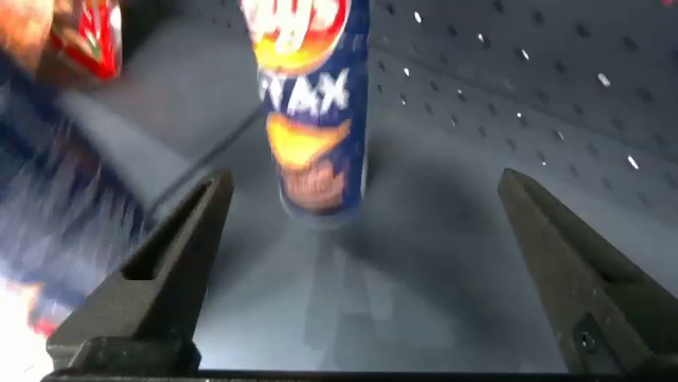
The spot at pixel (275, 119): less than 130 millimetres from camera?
No
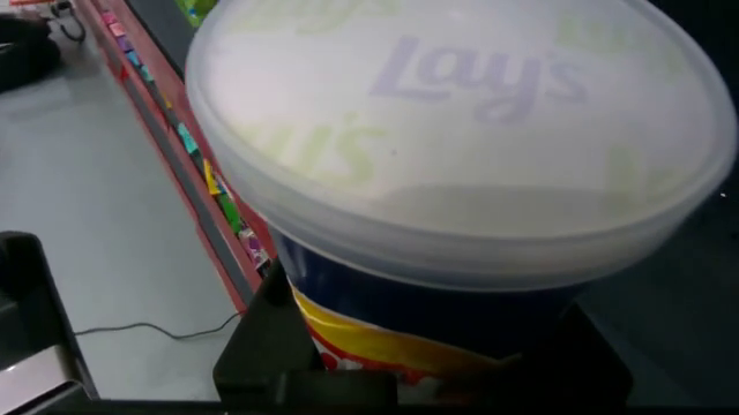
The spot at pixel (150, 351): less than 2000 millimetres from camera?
Yes
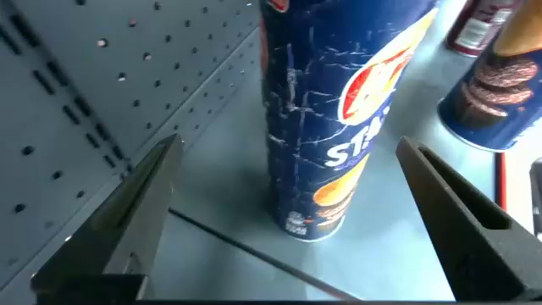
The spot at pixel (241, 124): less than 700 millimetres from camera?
Yes
